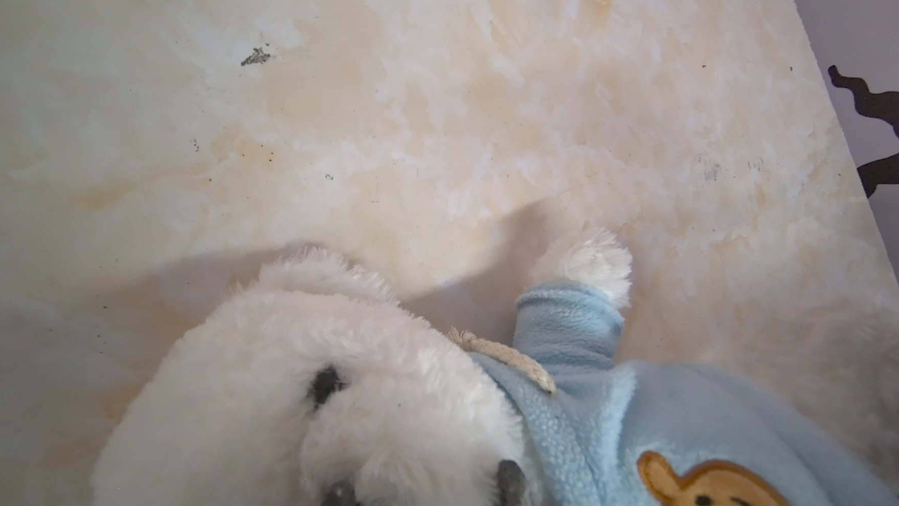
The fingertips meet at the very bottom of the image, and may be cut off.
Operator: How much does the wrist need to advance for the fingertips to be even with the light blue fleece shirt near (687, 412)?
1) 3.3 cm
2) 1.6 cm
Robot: 2
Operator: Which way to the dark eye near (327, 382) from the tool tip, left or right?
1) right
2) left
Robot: 2
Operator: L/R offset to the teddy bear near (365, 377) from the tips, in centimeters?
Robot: left 1.5 cm
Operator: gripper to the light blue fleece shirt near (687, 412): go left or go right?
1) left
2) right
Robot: 2
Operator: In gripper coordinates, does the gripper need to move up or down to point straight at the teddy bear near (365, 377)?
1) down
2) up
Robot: 2
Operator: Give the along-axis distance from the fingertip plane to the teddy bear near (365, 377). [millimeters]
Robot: 10 mm
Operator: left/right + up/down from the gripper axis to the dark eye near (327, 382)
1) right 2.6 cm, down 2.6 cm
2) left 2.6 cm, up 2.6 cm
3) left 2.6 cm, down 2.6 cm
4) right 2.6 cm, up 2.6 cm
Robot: 2
